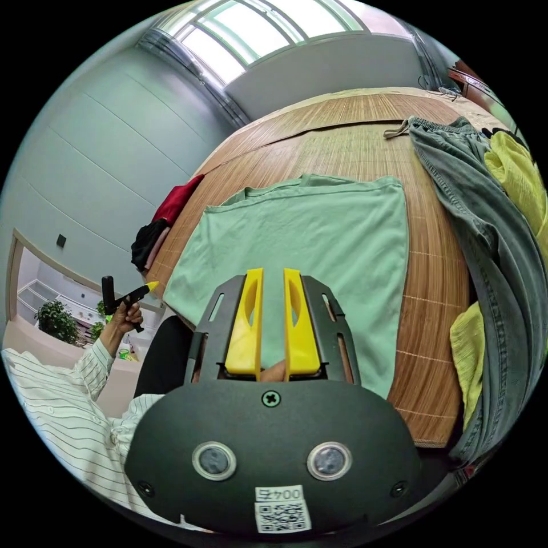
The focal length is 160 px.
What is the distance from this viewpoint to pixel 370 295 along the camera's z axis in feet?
0.638

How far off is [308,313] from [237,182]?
0.664 metres

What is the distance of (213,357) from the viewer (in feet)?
0.204

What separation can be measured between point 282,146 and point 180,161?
1897 millimetres

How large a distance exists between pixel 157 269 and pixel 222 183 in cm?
53.1

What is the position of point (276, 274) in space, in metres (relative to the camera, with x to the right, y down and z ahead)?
(-0.002, -0.009, 0.286)

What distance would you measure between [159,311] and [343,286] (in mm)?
2246

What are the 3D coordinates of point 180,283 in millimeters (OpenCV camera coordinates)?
(-300, 13, 443)

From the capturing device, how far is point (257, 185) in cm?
47.7

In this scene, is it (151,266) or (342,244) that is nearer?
(342,244)

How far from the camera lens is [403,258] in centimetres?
18.6

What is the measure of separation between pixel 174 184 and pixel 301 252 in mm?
2187

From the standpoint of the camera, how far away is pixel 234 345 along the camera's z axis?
0.068 m

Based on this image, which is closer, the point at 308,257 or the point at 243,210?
the point at 308,257

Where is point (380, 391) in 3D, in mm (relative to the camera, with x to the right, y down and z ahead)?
(124, 134, 138)

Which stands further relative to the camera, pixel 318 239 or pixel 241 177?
pixel 241 177

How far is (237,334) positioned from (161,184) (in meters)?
2.275

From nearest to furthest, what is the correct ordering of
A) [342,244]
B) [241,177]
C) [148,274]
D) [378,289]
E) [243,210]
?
[378,289] → [342,244] → [243,210] → [241,177] → [148,274]

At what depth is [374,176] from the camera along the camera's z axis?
27.3cm

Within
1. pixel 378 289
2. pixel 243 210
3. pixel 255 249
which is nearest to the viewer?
pixel 378 289

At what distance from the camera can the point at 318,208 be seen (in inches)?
11.93

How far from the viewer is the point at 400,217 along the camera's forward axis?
0.201 meters

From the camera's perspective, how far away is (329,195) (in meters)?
0.305
